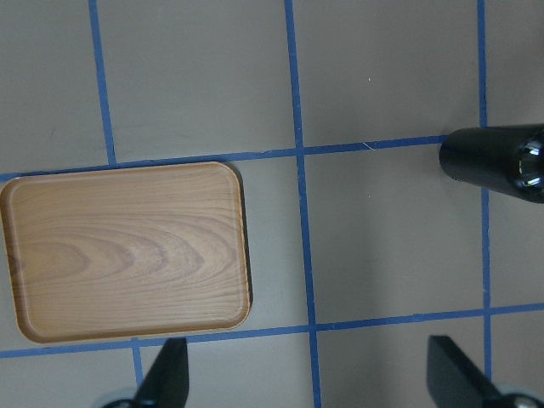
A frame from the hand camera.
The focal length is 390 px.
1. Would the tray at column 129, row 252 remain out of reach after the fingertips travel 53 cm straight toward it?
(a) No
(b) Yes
a
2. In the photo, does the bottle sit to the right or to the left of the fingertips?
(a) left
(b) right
b
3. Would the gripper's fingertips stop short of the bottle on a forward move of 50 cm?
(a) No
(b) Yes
a
